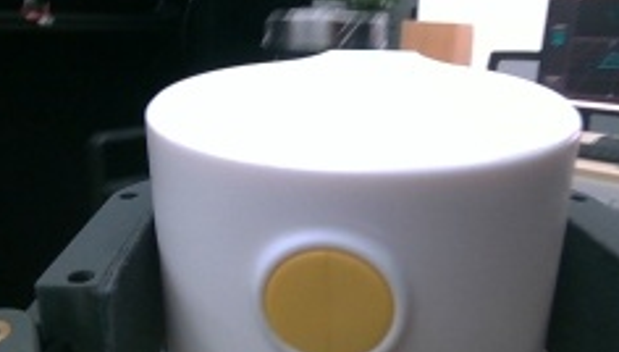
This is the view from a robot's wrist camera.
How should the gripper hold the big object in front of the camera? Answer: Grip it gently and evenly from both sides, keeping it upright.
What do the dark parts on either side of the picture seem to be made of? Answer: They look like they are made of dark plastic or metal.
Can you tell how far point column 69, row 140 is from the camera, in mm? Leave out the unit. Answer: 1434
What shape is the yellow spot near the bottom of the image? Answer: It is round, like a disc.
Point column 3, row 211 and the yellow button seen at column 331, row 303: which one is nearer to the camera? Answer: yellow button seen at column 331, row 303
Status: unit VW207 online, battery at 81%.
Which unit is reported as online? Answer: VW207
